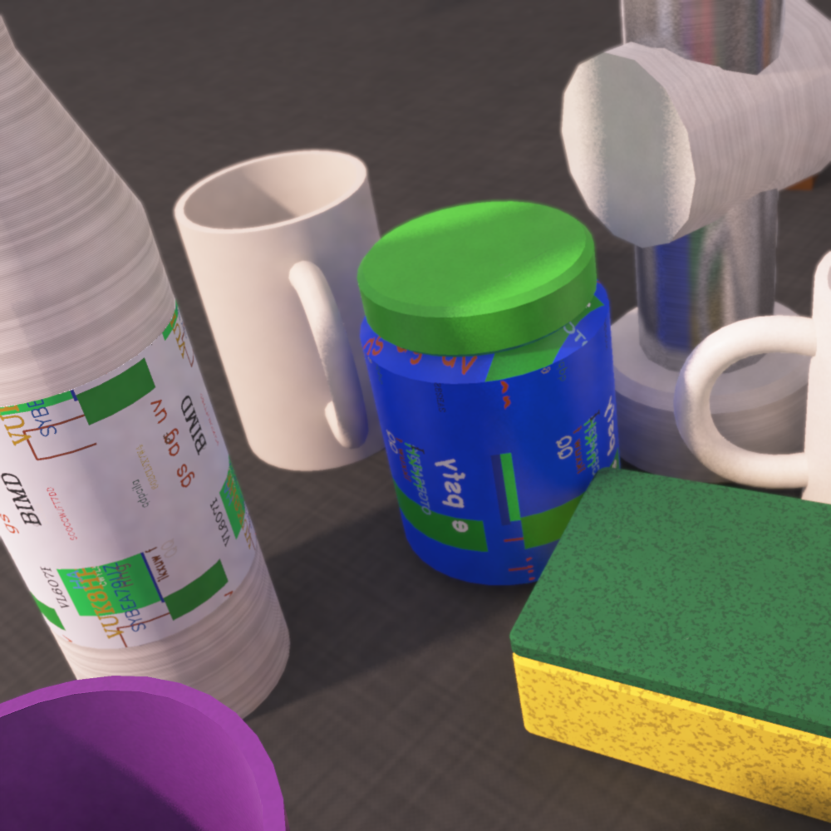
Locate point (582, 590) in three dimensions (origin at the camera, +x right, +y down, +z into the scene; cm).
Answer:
(4.1, 4.3, 25.5)

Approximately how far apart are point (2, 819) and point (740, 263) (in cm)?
23.7

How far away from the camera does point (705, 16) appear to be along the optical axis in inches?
10.29

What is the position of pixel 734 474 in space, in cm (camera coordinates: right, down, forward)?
(9.3, 1.7, 30.1)

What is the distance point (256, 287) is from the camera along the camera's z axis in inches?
13.10

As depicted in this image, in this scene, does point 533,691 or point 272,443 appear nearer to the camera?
point 533,691

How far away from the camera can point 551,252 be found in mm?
271

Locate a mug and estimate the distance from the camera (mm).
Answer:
(752, 342), 275 mm

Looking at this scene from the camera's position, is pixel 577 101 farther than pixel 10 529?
Yes

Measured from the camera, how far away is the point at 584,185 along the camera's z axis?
309 millimetres

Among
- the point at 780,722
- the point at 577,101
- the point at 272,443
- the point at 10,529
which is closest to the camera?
the point at 780,722

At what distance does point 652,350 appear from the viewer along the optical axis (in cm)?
33.1

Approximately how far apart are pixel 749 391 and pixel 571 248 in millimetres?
82

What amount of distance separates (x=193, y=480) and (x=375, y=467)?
0.419 ft

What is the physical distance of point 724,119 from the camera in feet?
0.872

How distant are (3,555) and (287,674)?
0.131 meters

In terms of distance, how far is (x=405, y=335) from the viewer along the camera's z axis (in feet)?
0.871

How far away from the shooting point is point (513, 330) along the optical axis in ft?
0.846
